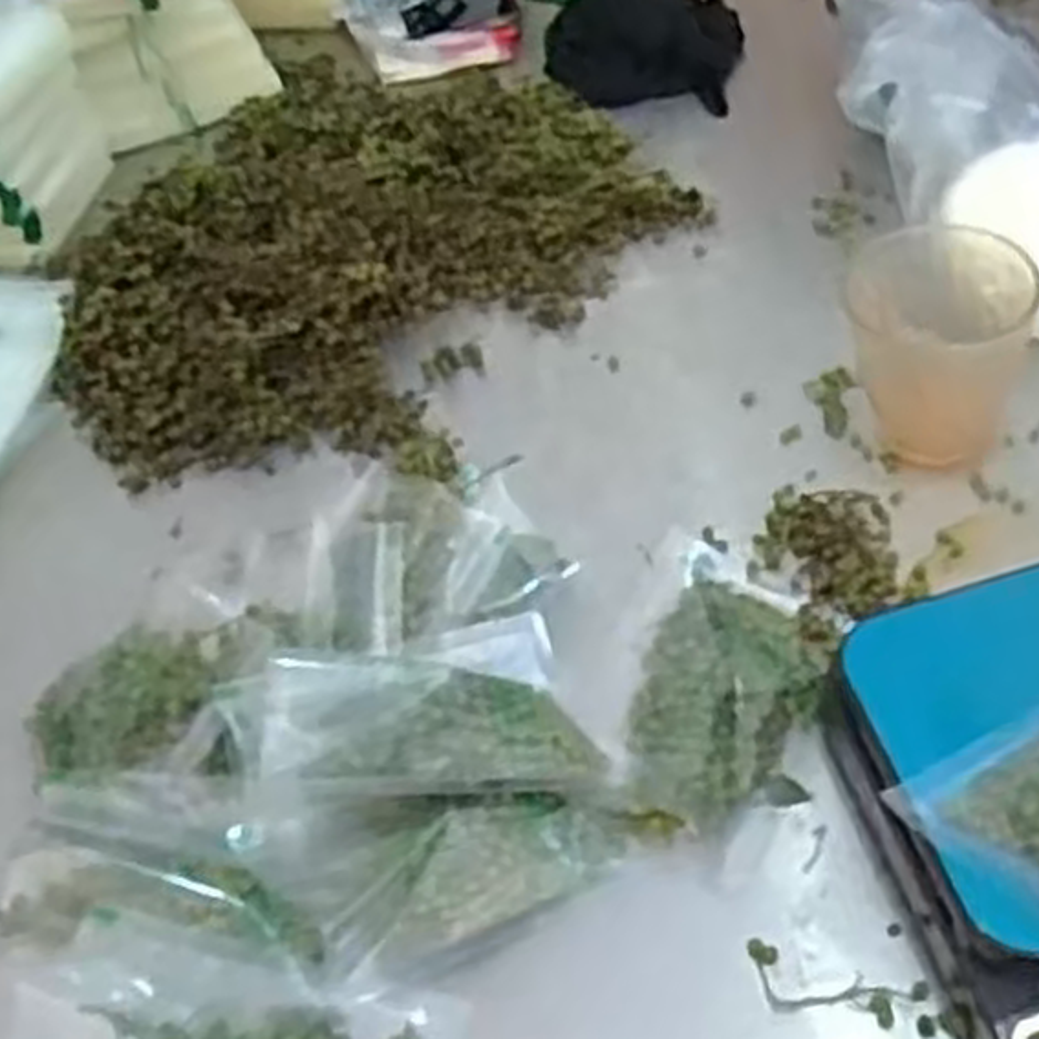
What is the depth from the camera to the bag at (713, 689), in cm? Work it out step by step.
Edges: (760, 588), (648, 811)
Real size across the view ~ 10.0 cm
Size in the image = sqrt((760 - 648)**2 + (811 - 588)**2) = 250 px
Focal length ~ 1450 px
Distance = focal length * real size / size in the image = 1450 * 10.0 / 250 = 58.0 cm
